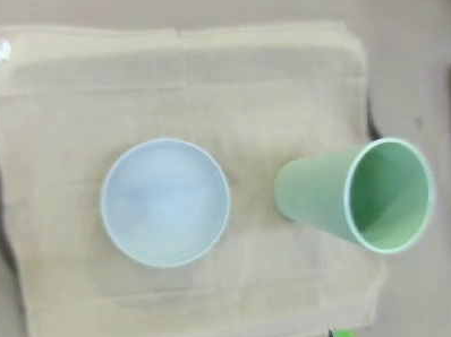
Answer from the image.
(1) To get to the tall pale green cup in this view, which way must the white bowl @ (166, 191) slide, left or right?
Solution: right
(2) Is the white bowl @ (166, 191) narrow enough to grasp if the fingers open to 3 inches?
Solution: nope
